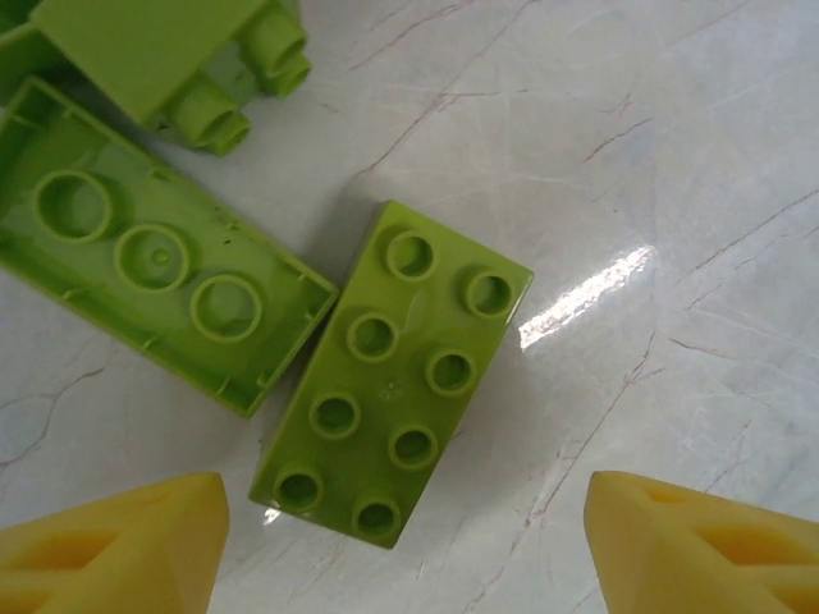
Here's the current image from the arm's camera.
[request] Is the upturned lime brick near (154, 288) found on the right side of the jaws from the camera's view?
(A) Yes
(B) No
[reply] B
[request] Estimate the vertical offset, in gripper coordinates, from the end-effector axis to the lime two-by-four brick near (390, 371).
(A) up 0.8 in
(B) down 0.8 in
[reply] A
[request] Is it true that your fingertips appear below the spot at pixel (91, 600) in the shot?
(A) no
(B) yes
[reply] A
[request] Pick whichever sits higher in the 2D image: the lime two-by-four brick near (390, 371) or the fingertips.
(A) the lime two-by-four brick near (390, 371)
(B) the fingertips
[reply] A
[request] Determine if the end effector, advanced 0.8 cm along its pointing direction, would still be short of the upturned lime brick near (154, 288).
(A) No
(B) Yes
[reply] B
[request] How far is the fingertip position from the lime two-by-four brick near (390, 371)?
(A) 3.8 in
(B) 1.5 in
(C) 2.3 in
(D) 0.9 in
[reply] D
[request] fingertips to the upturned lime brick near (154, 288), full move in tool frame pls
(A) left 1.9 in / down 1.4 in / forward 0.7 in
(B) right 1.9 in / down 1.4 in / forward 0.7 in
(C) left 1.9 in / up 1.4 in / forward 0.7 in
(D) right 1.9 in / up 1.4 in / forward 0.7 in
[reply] C
